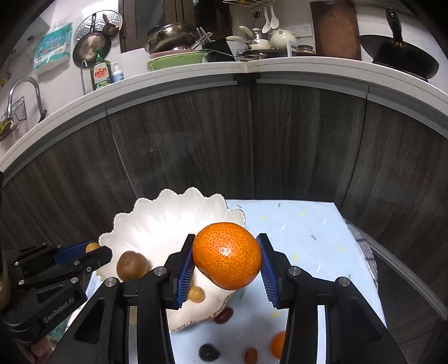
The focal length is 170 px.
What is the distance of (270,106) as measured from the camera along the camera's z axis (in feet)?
1.511

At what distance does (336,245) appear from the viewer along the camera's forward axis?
27.5 cm

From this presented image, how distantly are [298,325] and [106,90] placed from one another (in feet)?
1.577

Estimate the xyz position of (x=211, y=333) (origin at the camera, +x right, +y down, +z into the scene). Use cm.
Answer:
(-2.2, 20.6, 19.0)

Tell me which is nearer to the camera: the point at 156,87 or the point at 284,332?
the point at 284,332

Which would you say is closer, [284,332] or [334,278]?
[284,332]

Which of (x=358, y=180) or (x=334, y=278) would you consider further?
(x=358, y=180)

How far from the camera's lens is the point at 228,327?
198mm

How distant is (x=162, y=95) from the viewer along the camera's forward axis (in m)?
0.379

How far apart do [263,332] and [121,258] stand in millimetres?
254

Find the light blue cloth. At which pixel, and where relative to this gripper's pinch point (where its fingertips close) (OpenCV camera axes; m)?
(303,232), offset (0.155, 0.045, 0.190)

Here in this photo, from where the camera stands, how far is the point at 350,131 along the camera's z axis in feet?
0.928

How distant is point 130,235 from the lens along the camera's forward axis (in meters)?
0.314

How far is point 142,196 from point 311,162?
1.645ft

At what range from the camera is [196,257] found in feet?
0.297

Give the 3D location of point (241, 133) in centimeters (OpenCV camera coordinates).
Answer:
(5.2, -20.6, 57.5)

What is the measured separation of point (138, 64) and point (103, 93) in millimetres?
574

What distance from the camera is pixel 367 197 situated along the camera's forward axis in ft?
0.982

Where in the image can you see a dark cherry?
(208,352)
